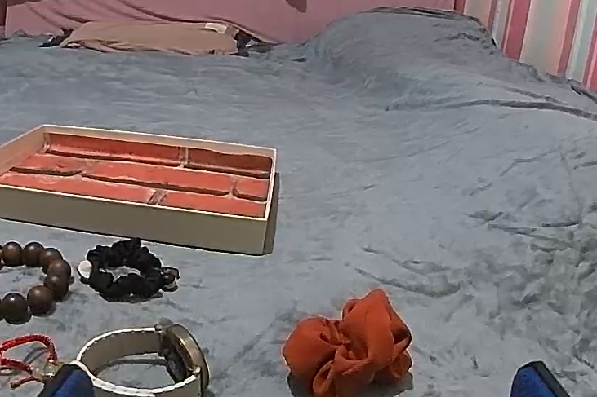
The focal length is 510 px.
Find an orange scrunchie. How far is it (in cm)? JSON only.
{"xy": [336, 358], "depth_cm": 28.0}
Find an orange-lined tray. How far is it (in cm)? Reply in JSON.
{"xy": [159, 189], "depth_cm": 55.8}
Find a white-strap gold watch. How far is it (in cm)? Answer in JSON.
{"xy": [168, 340], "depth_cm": 29.1}
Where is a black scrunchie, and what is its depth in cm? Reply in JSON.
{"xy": [150, 277], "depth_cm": 36.9}
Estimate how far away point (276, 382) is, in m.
0.305
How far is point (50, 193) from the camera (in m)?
0.423
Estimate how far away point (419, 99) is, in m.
0.987
